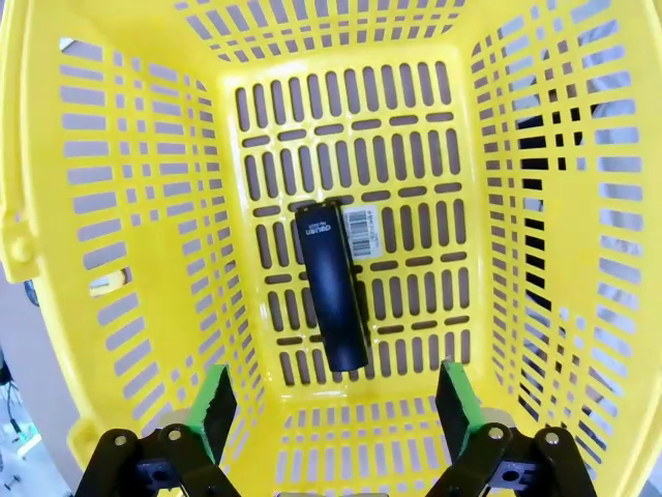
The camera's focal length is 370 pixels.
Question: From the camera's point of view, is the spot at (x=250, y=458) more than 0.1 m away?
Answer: yep

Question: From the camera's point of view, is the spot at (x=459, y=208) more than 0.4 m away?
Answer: nope

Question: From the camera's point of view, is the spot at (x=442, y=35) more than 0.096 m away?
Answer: yep

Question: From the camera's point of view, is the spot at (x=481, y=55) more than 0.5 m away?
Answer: nope

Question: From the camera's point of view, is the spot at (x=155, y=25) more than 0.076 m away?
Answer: yep

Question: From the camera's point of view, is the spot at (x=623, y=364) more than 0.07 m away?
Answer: yep

